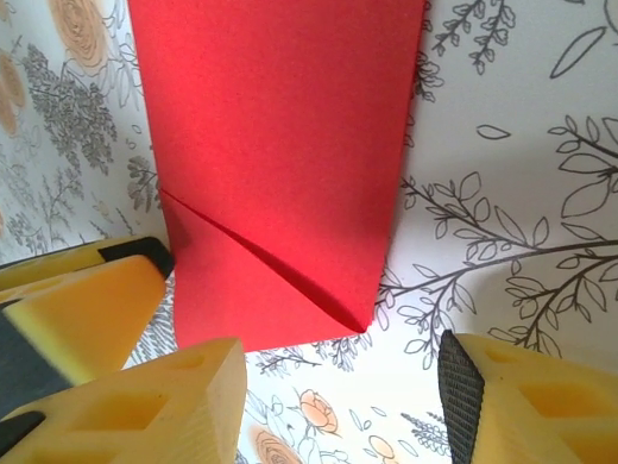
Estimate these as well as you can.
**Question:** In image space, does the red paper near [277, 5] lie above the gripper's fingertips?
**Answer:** Yes.

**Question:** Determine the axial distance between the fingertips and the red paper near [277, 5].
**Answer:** 3.4cm.

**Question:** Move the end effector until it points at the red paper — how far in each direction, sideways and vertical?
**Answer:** 1.4cm left, 6.3cm up.

